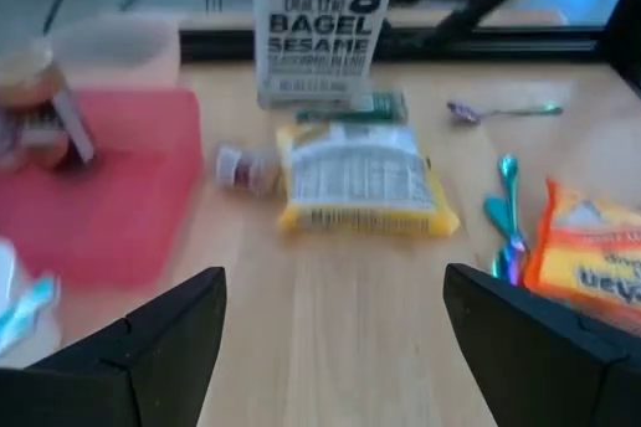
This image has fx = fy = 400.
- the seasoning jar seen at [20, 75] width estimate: 5 cm
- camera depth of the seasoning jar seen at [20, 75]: 32 cm
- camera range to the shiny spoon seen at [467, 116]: 43 cm
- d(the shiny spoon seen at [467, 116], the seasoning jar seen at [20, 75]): 42 cm
